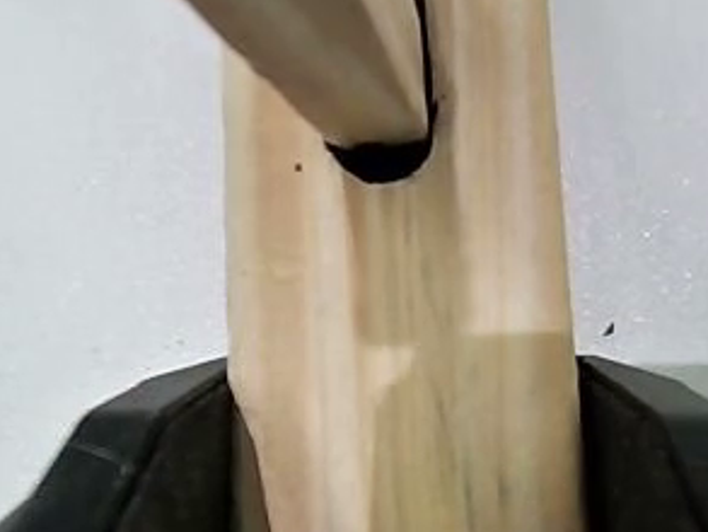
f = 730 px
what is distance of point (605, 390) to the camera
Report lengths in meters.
0.078 m, roughly.

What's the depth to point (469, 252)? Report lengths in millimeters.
Looks like 83 mm.

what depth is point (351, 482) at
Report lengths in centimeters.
Estimated at 8.0 cm.

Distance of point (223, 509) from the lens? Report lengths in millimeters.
Estimated at 83 mm.

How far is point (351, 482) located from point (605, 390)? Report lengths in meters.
It's about 0.030 m.

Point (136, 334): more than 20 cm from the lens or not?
no

